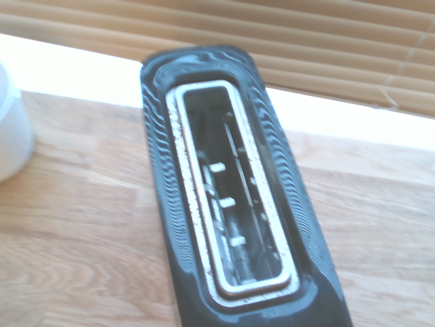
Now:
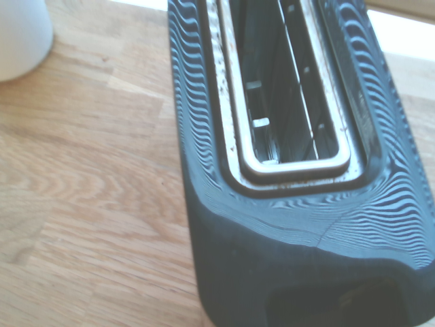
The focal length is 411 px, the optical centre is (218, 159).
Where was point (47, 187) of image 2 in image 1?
[44, 280]
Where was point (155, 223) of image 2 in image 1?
[141, 302]
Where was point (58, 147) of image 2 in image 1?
[49, 242]
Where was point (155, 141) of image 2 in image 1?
[134, 228]
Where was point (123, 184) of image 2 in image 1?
[110, 270]
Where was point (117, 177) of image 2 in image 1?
[105, 264]
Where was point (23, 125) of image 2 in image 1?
[15, 224]
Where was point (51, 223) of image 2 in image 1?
[51, 312]
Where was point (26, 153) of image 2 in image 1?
[21, 250]
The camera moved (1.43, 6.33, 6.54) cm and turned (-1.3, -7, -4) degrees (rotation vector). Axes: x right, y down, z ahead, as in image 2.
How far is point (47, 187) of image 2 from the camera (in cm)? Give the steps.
In image 1: (44, 280)
Lens distortion: small
With the camera's turn undone = (44, 280) rotated by (1.3, 7, 4) degrees = (94, 255)
Shift in y = 255 − 187 = 68 px
Pixels from centre = 255 − 159 = 96 px
Depth = (focal length × move down − pixels from centre × move ahead) / shift = (411 × 6.33 − 96 × 6.54) / 68 = (2601.63 − 627.84) / 68 = 1973.79 / 68 = 29.0 cm
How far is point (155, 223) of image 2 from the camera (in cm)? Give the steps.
In image 1: (141, 302)
Lens distortion: small
With the camera's turn undone = (141, 302) rotated by (1.3, 7, 4) degrees = (183, 286)
Shift in y = 286 − 223 = 63 px
Pixels from centre = 286 − 159 = 127 px
Depth = (focal length × move down − pixels from centre × move ahead) / shift = (411 × 6.33 − 127 × 6.54) / 63 = (2601.63 − 830.58) / 63 = 1771.05 / 63 = 28.1 cm
